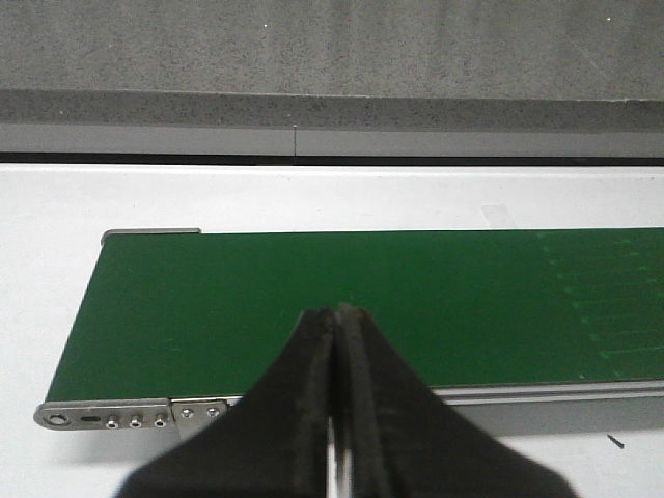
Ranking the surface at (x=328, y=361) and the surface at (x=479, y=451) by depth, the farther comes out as the surface at (x=328, y=361).
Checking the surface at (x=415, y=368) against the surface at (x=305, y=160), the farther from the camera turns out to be the surface at (x=305, y=160).
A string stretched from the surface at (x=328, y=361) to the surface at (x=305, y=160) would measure 53.3 cm.
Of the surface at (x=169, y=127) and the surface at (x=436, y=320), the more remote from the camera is the surface at (x=169, y=127).
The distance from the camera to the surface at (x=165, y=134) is 58.3 cm.
